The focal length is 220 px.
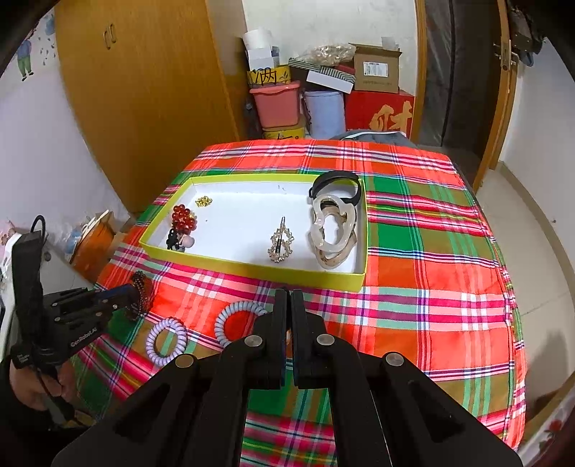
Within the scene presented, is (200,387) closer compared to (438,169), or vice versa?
(200,387)

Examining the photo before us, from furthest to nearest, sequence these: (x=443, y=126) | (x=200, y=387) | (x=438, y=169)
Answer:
(x=443, y=126)
(x=438, y=169)
(x=200, y=387)

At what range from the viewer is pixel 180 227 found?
284mm

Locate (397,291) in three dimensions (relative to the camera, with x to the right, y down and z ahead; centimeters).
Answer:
(11.3, 5.1, 20.1)

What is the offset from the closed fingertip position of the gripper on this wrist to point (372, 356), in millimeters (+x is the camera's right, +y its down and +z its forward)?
(32, 8, -57)

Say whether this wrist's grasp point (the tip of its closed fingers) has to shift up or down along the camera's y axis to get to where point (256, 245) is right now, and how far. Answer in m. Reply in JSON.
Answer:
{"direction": "up", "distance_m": 0.032}

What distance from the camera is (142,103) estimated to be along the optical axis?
0.61 metres

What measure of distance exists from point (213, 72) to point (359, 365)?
0.83 meters

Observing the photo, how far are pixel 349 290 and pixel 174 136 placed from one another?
0.88 meters

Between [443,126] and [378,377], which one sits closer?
[378,377]

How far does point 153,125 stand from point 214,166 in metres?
0.57

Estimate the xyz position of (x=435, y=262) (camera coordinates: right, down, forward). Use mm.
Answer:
(172, 25, 213)

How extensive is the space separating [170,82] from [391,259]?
0.86m

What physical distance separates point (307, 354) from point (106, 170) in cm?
129.8

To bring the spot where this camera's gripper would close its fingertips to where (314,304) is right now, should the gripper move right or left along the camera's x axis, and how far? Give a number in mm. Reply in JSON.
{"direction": "right", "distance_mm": 27}

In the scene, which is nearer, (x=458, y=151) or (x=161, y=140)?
(x=161, y=140)

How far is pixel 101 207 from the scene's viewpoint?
34.96 inches

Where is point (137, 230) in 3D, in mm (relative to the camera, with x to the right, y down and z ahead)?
(-256, -19, 320)

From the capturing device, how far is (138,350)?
0.611ft

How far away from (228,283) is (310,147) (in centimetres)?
31.5

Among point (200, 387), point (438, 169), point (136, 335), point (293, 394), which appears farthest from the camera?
point (438, 169)

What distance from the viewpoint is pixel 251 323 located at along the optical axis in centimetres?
20.1

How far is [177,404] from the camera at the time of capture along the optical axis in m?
0.04

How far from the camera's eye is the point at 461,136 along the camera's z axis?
127.5cm

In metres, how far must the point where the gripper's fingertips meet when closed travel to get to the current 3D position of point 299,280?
0.08

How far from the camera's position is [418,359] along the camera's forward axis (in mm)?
153

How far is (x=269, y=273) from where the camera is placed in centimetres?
21.4
